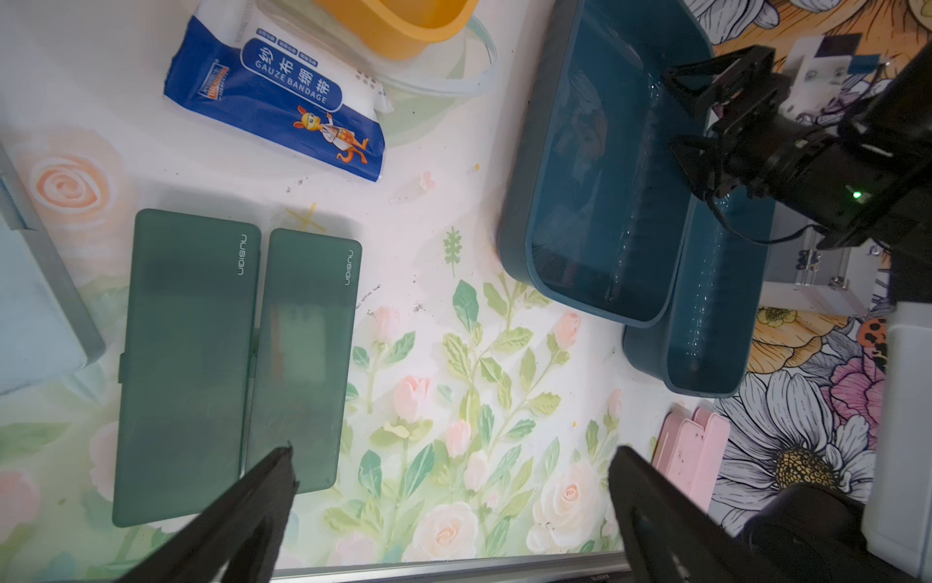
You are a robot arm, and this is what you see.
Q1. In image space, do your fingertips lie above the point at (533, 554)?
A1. Yes.

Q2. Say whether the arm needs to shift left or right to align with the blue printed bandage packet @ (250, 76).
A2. My answer: left.

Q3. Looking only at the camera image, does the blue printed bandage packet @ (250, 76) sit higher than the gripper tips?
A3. Yes.

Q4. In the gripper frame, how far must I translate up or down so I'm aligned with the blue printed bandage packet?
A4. A correction of 105 millimeters up.

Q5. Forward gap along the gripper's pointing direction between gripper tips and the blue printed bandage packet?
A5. 191 millimeters from the fingertips.

